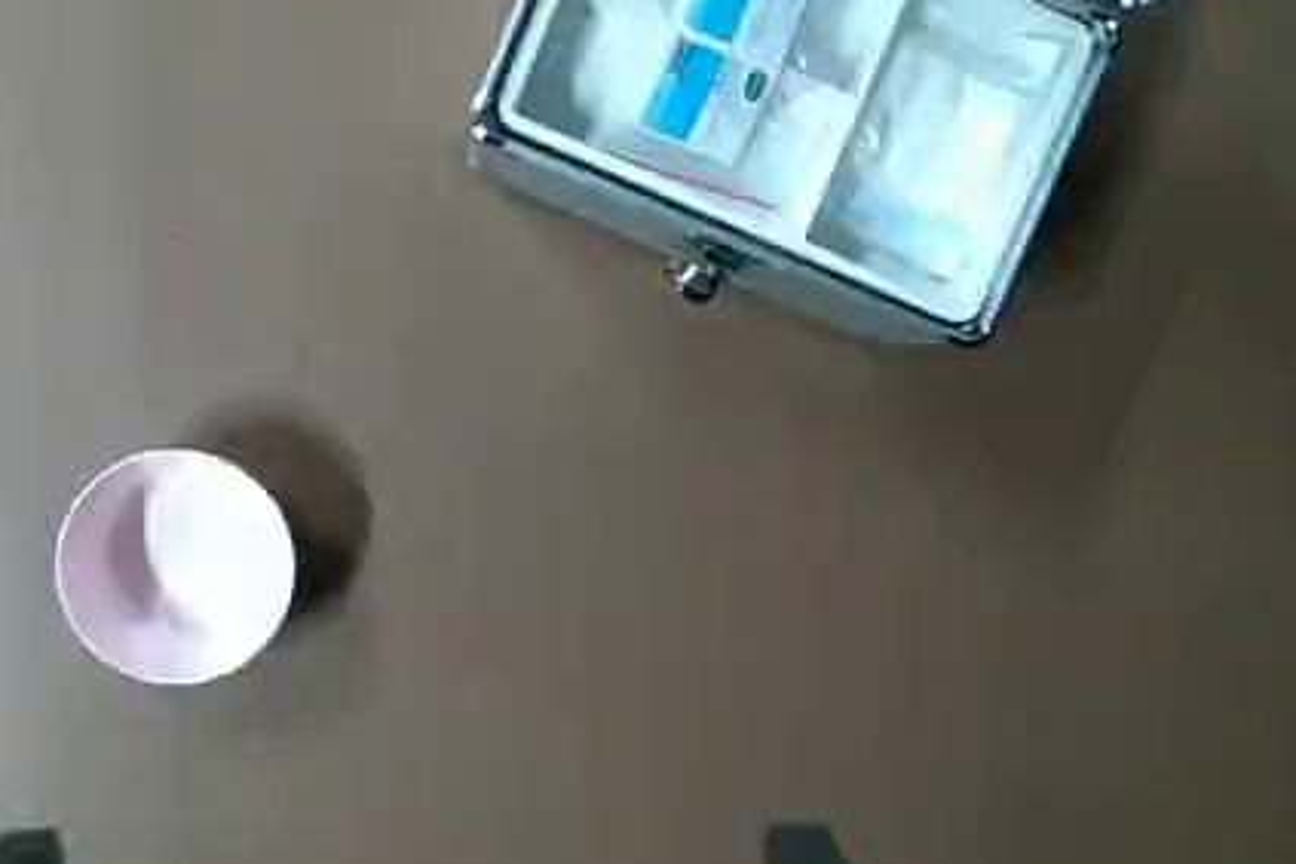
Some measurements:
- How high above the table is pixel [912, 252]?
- Its height is 95 millimeters.
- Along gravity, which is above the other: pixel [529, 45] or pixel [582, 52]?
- Pixel [529, 45] is higher.
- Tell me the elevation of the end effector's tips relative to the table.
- The drop is 482 millimeters.
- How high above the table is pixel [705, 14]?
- Its height is 111 millimeters.
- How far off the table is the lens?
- It's 633 millimeters up.
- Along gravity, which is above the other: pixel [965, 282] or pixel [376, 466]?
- Pixel [965, 282] is higher.
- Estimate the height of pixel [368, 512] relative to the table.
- It's 0 millimeters up.
